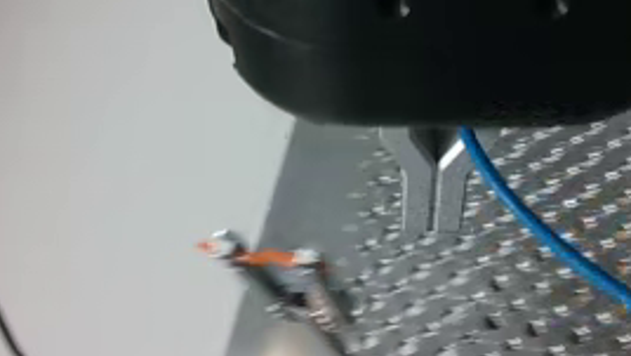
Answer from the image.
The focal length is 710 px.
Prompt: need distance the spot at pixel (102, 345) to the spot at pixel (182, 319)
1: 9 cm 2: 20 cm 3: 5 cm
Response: 3: 5 cm

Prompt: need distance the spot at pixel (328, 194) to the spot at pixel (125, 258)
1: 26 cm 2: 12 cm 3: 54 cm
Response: 2: 12 cm

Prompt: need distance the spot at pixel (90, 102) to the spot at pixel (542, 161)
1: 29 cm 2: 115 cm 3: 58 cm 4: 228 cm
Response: 1: 29 cm

